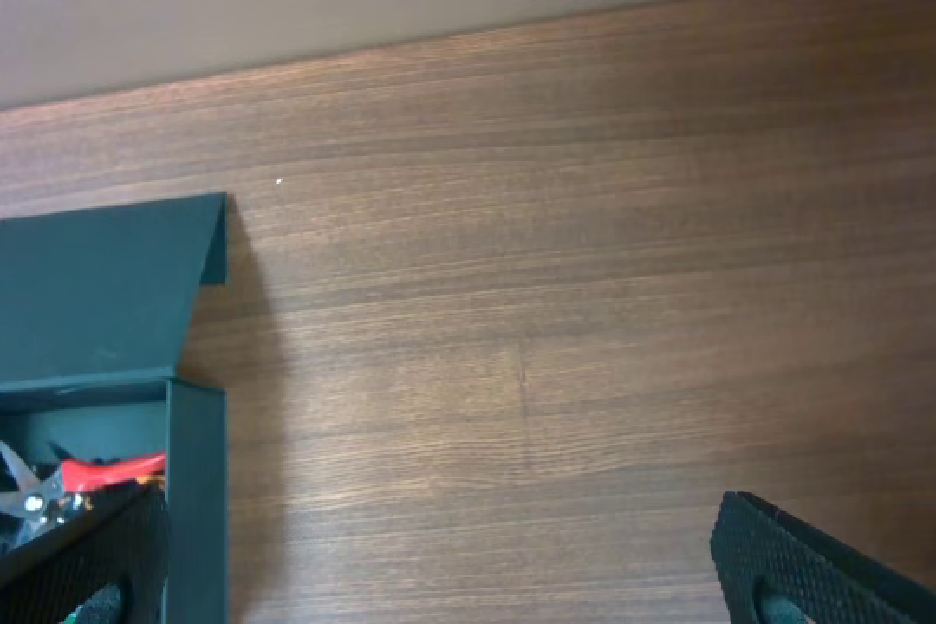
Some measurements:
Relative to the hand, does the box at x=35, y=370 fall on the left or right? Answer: Left.
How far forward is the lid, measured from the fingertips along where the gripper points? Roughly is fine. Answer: About 0.28 metres.
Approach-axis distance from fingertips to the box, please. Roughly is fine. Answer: About 0.24 metres.
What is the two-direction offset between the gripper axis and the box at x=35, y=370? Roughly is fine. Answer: Left by 0.27 metres / down by 0.12 metres.
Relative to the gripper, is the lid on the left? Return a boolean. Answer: True
